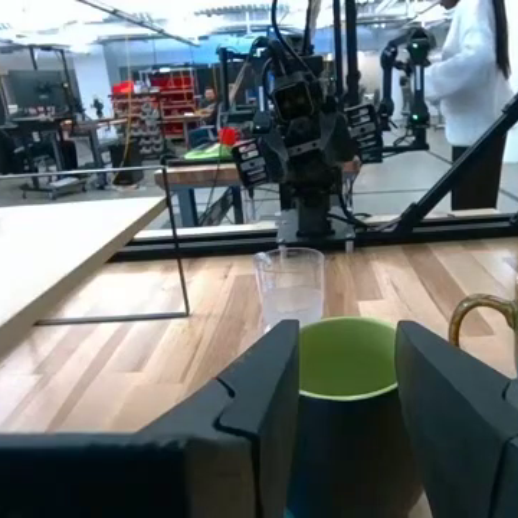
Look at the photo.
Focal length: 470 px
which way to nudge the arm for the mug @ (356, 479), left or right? right
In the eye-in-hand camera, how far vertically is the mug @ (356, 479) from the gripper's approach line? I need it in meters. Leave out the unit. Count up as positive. -0.133
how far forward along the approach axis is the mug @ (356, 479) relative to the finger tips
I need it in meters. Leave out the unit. 0.091
